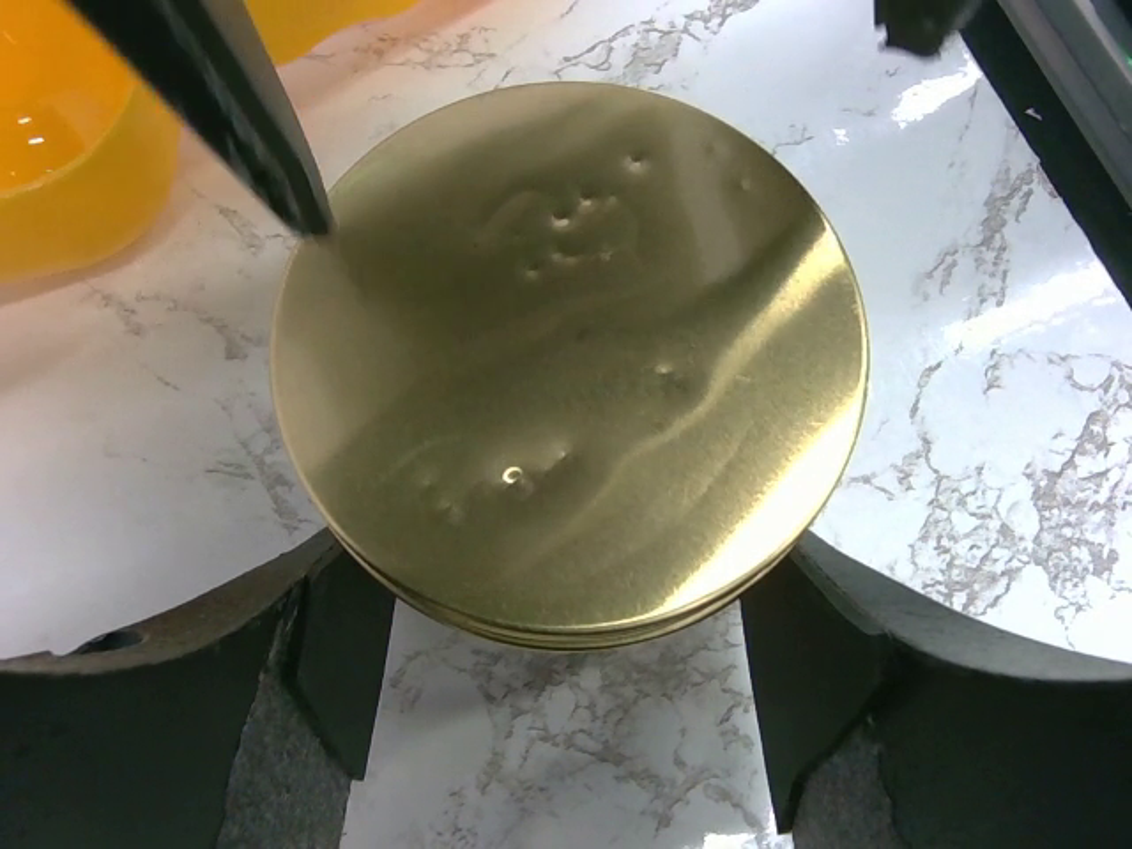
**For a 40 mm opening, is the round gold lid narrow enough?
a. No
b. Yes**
a

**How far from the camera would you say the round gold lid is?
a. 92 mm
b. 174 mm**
a

